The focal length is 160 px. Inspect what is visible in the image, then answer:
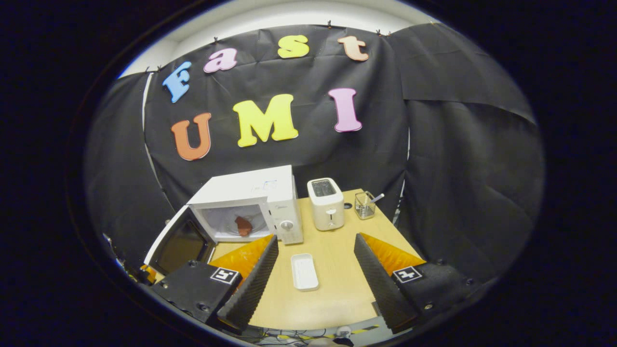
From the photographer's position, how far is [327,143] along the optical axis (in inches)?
34.33

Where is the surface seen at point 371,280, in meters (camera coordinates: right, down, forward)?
(0.044, 0.084, 0.081)

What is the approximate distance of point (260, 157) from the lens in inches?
34.86

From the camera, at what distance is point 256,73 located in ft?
2.23

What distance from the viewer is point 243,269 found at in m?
0.08

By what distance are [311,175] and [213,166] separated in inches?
25.18

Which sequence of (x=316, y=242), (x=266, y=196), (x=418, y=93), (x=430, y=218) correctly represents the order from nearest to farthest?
(x=266, y=196)
(x=316, y=242)
(x=418, y=93)
(x=430, y=218)

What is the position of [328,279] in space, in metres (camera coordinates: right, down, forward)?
(0.053, 0.360, 0.379)

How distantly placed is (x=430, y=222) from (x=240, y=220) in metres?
1.18

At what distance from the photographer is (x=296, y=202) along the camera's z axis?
54.4 cm

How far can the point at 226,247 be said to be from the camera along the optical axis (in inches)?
20.49

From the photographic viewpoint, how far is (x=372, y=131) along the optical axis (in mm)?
868

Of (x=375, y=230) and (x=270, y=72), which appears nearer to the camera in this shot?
(x=375, y=230)

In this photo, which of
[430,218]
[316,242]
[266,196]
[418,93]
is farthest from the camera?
[430,218]

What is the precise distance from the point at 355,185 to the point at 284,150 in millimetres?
526

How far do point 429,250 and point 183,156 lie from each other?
1.93 meters

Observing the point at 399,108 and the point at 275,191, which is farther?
the point at 399,108

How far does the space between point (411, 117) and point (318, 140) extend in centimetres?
66.5

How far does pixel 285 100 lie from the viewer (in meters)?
0.78

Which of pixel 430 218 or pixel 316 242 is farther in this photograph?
pixel 430 218

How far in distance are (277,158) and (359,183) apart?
1.841 feet

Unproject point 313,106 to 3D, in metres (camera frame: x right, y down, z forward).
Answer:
(0.011, -0.473, 0.803)

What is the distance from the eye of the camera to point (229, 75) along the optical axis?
0.64 metres
